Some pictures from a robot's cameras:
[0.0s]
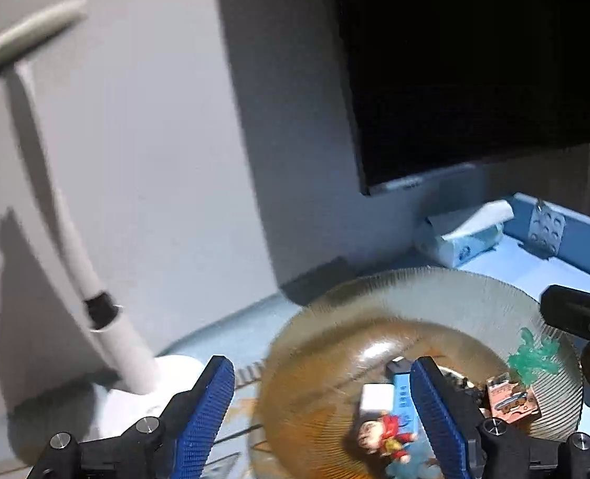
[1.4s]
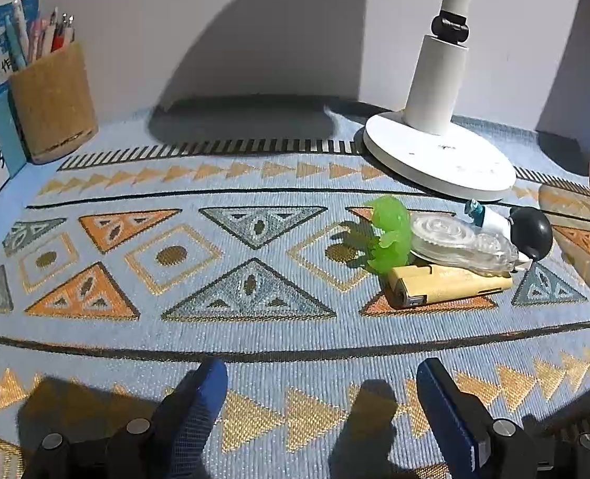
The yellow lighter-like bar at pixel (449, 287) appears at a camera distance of 0.15 metres.
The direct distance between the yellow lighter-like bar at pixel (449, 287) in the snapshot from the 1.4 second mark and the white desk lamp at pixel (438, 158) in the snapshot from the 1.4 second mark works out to 0.14 metres.
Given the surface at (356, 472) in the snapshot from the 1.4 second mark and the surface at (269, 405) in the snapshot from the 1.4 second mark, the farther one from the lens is the surface at (269, 405) in the snapshot from the 1.4 second mark.
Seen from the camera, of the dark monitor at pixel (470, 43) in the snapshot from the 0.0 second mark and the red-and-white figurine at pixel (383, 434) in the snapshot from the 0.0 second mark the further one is the dark monitor.
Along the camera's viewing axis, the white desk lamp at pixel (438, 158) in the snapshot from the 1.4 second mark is 0.25 metres out.
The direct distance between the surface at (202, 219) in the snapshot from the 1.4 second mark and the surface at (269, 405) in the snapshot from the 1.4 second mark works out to 0.13 metres.
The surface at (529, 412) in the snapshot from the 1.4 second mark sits 0.11 metres from the camera.
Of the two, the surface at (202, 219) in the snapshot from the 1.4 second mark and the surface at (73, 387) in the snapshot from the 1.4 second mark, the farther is the surface at (202, 219) in the snapshot from the 1.4 second mark.
